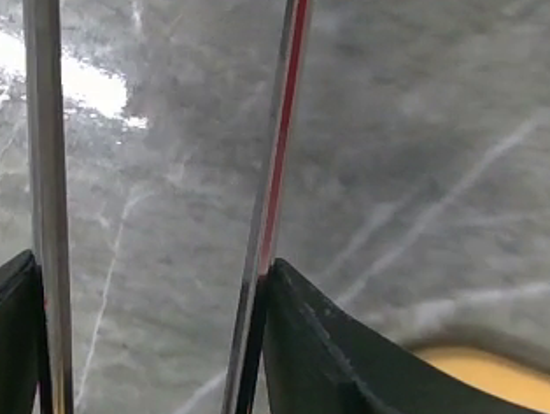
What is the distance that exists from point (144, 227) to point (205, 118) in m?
0.044

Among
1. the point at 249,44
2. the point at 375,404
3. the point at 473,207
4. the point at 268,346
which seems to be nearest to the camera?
the point at 375,404

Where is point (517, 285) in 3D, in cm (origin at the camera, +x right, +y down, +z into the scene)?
(8.2, 2.6, 24.8)

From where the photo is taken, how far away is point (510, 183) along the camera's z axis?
23.2cm

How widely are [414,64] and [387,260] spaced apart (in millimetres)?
68

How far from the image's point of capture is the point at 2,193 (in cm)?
22.3

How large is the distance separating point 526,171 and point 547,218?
1.9cm

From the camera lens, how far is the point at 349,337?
100 millimetres

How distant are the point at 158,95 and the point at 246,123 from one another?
29 mm

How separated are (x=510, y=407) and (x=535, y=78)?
0.161m

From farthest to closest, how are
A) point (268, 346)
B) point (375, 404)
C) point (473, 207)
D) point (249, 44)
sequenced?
point (473, 207) → point (249, 44) → point (268, 346) → point (375, 404)

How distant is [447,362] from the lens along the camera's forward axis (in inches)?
10.07

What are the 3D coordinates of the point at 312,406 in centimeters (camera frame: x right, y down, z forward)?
(0.5, 2.7, 9.5)

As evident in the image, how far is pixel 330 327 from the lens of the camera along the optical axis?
0.104m

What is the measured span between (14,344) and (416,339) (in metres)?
0.171

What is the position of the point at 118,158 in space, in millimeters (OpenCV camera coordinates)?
(-51, -16, 220)

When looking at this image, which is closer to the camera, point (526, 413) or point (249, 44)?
point (526, 413)

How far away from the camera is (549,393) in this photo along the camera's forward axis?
0.263 meters

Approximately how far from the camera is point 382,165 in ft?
0.743

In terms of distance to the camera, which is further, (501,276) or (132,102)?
(501,276)

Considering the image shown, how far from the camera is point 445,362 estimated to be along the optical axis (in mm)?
256

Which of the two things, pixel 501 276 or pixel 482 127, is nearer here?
pixel 482 127

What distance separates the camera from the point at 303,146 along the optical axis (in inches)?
8.72
